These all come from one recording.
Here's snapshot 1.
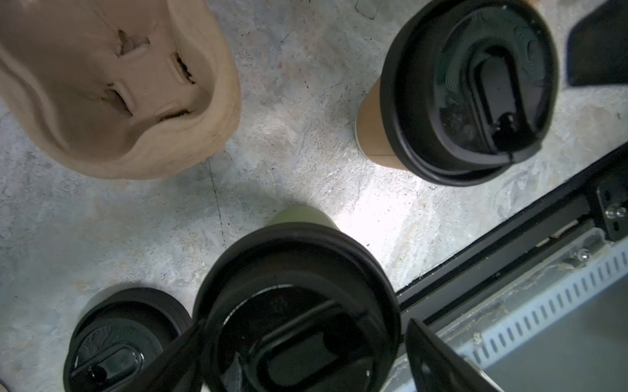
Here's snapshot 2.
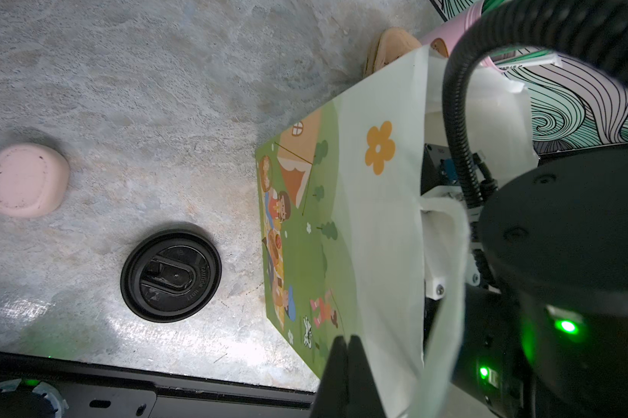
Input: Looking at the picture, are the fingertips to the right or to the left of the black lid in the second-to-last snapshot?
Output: left
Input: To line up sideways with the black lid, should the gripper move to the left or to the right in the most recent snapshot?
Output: left
